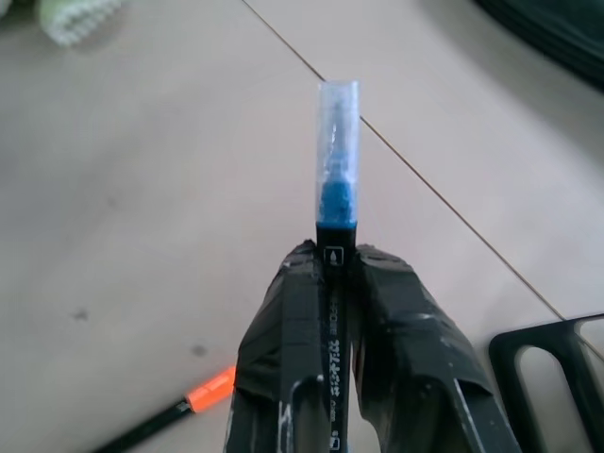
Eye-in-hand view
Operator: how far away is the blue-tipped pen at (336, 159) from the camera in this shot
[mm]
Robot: 91 mm
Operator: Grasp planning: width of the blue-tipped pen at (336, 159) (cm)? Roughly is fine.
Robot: 1 cm
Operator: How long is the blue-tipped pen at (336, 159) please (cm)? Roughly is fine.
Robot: 4 cm
